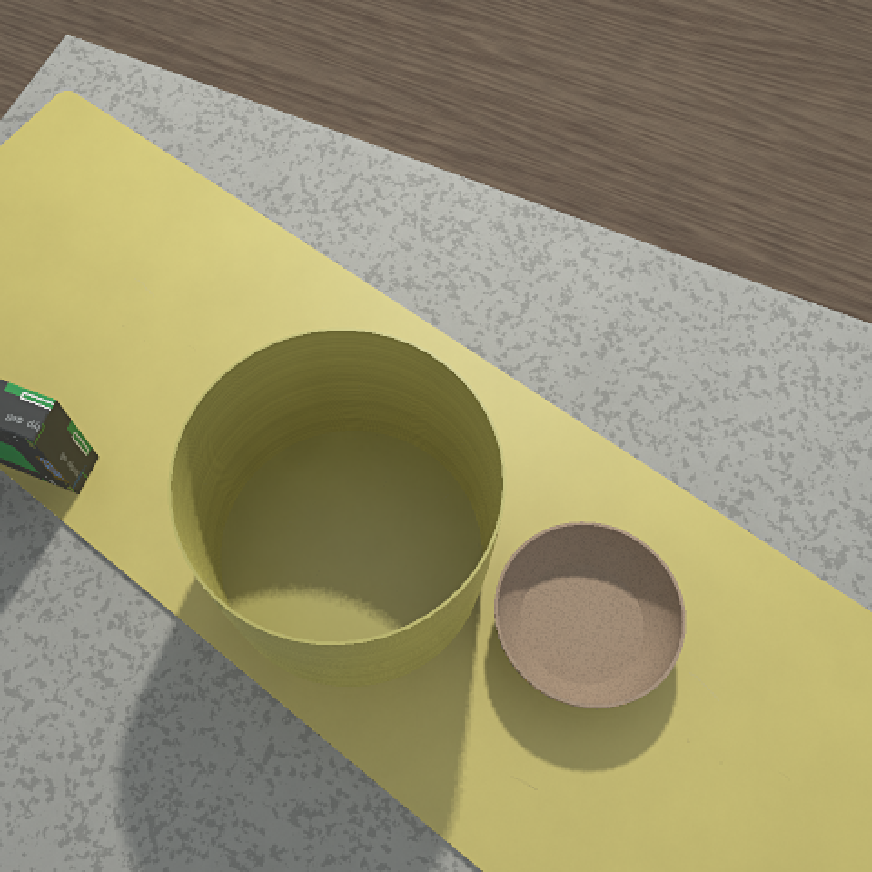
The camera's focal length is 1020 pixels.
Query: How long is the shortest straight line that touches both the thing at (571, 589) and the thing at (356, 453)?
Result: 0.7 centimeters
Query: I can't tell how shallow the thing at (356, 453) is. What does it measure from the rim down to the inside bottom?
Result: 10.8 centimeters
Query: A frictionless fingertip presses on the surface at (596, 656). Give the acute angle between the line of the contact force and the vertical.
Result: 0°
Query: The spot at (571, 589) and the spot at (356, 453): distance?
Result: 13.2 centimeters
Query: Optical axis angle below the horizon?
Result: 67°
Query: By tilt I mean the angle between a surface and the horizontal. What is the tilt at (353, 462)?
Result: 0°
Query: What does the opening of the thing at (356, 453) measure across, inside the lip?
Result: 14.0 centimeters
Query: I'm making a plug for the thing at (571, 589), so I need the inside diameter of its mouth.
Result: 8.6 centimeters
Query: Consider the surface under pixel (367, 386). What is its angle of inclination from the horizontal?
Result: 89°
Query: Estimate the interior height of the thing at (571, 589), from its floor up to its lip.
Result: 2.4 centimeters
